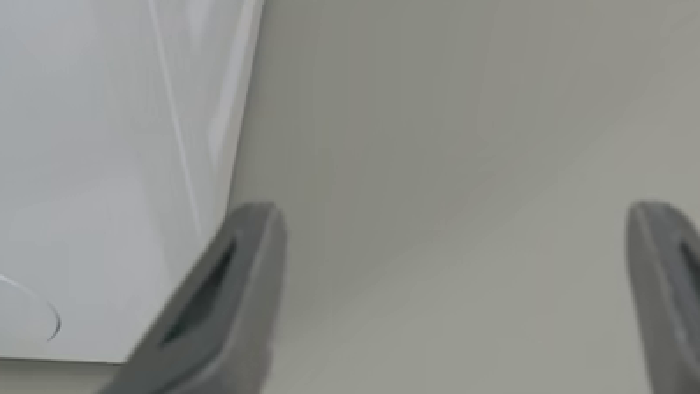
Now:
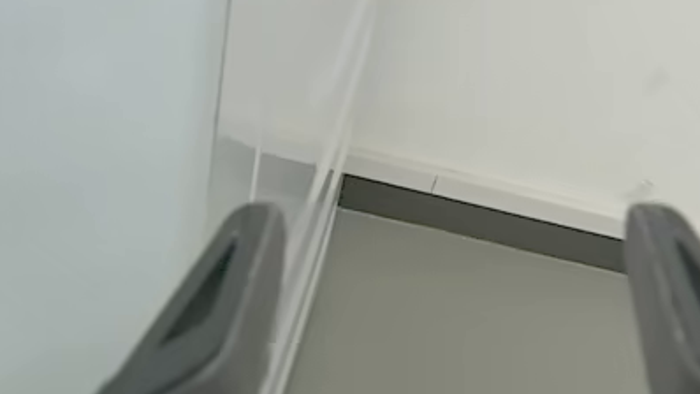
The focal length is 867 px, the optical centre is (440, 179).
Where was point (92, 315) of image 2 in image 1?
out of view
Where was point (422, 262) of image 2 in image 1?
out of view
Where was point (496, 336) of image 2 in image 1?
out of view
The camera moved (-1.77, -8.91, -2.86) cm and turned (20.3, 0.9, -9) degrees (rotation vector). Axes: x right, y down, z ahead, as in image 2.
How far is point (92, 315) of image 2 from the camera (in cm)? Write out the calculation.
In image 1: out of view, so can't triangulate
Depth by eye ≈ 24.1 cm
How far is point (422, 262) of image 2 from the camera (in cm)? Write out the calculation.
In image 1: out of view, so can't triangulate
Depth by eye ≈ 90.5 cm
